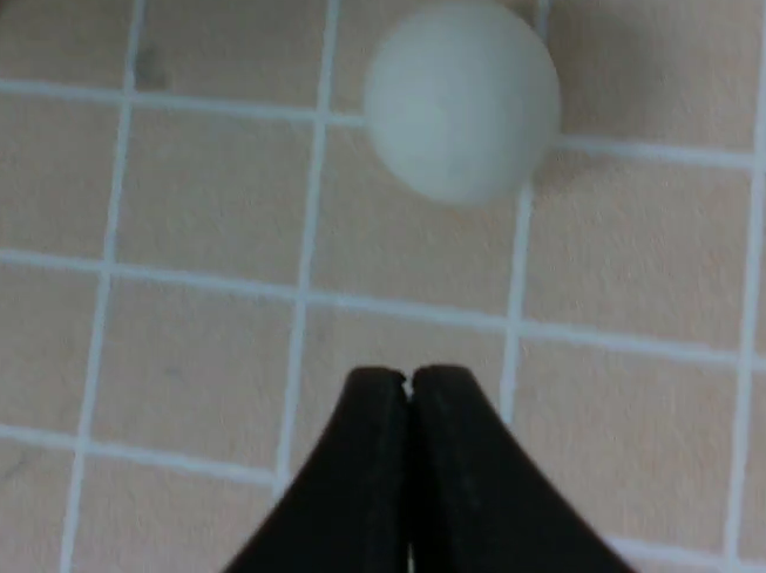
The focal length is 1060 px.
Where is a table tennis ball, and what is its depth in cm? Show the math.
Location: (461, 79)
Endpoints: (461, 1), (461, 204)
Span in the image = 204 - 1 = 203 px
Real span: about 4.0 cm
Depth = focal length * real span / span in the image = 1060 * 4.0 / 203 = 20.9 cm
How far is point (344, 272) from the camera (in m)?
0.239
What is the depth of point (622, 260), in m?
0.228
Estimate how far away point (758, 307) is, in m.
0.222
